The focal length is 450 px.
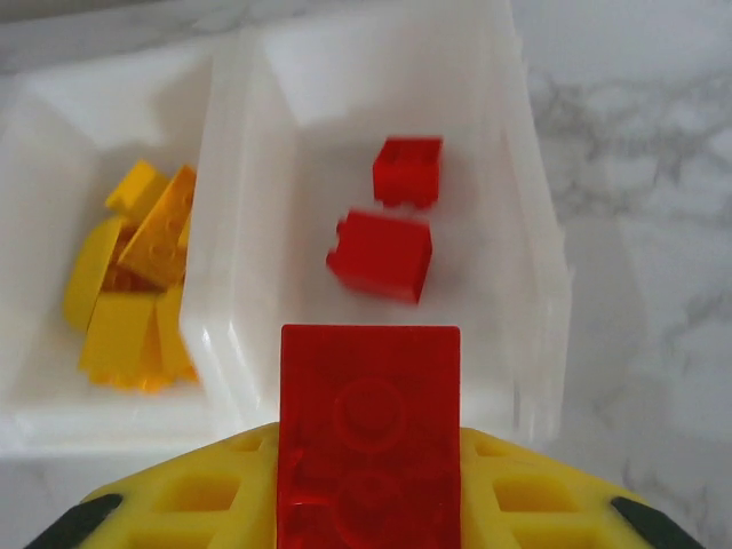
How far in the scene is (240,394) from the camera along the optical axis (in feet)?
0.55

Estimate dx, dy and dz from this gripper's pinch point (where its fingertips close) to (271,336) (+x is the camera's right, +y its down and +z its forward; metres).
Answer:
(-0.039, -0.012, 0.092)

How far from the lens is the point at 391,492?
6.9 centimetres

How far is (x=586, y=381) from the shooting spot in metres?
0.20

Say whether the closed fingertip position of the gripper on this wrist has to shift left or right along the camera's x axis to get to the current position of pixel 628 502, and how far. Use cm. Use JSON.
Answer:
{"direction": "right", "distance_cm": 3.6}

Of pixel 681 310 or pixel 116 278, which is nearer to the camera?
pixel 681 310

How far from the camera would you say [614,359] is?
0.20 meters

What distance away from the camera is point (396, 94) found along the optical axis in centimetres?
23.1

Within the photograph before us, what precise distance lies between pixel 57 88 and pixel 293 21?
12.5 cm

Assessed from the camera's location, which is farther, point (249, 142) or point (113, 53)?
point (113, 53)

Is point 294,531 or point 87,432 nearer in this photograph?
point 294,531

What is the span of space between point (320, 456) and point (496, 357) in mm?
153

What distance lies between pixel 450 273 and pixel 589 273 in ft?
0.22

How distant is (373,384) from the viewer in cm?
7.2

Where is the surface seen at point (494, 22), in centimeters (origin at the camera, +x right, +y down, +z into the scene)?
(5.3, -10.5, 18.4)

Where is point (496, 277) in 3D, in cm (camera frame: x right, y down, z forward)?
(6.4, 0.0, 22.0)

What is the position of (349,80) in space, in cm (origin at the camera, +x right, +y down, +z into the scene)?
(-0.8, -9.8, 22.2)

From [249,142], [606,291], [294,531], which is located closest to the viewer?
[294,531]

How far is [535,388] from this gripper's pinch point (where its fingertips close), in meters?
0.09

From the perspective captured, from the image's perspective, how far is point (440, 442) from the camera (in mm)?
70

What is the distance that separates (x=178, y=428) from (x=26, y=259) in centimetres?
11.4

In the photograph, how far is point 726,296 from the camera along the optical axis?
201 mm

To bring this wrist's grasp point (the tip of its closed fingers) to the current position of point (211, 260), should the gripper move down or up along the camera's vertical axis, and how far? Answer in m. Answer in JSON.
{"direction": "up", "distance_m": 0.043}

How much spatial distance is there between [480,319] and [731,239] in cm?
12.3

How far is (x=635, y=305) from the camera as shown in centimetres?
20.6

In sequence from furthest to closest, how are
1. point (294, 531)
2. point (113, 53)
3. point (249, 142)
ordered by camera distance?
1. point (113, 53)
2. point (249, 142)
3. point (294, 531)

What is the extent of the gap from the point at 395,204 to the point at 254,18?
8.14 inches
